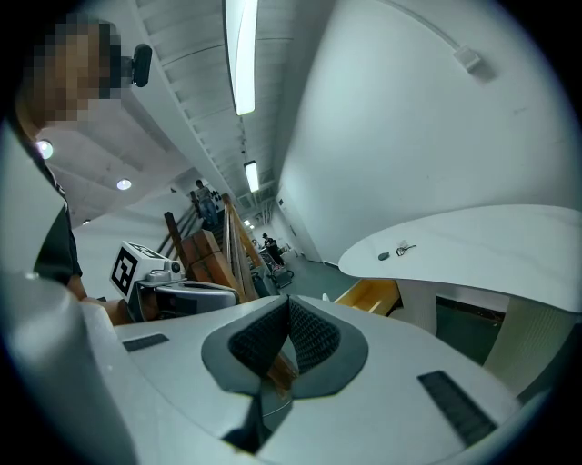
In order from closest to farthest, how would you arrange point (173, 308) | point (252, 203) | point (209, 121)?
point (173, 308) < point (209, 121) < point (252, 203)

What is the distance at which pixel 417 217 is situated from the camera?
0.711m

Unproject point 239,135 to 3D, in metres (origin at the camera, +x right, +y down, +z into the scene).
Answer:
(-0.748, -1.384, 1.710)

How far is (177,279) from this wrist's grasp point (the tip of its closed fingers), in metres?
0.190

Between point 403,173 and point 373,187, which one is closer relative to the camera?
point 403,173

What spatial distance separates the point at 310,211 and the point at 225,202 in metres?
1.726

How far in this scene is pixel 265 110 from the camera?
145.5 cm

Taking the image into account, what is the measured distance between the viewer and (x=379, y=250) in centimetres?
65.4

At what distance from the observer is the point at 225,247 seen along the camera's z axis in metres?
1.223

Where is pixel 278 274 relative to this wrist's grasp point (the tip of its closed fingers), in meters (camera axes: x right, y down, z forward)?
(-0.246, 0.891, 2.697)

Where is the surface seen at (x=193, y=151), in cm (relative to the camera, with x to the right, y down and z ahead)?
(-112.6, -91.3, 126.0)

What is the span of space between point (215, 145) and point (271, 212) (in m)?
3.277

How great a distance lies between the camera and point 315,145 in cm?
136.2

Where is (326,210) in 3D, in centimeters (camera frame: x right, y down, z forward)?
(49.8, -27.3, 184.1)

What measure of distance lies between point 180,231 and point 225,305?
145.99 inches

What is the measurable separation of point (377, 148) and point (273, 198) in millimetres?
3891

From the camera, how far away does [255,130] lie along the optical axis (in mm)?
1750

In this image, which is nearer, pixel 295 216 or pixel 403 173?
pixel 403 173

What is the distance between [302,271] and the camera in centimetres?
329.4

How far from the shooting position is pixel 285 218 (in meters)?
3.975

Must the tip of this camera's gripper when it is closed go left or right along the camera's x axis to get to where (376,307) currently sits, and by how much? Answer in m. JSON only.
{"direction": "right", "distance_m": 0.371}

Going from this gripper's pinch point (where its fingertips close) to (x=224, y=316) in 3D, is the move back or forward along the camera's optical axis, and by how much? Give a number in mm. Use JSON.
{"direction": "back", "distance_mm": 44}

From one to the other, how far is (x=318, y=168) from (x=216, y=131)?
1.405 m

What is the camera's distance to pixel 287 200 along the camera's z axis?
10.481 feet

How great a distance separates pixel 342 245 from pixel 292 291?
1.297m

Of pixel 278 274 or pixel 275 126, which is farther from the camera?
pixel 278 274

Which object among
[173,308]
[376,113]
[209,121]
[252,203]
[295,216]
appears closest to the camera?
[173,308]
